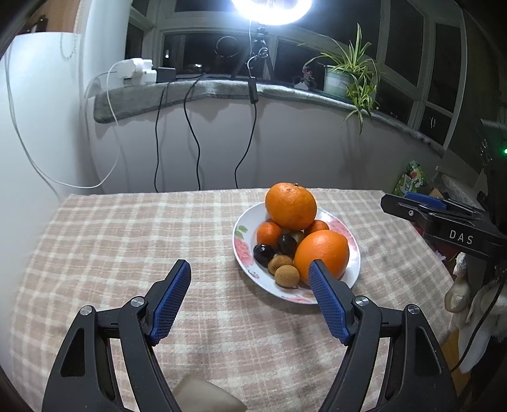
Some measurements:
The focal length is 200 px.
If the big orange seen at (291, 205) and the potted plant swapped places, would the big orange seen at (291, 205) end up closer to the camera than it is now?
no
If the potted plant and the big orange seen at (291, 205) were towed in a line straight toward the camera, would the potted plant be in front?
no
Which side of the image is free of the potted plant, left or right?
left
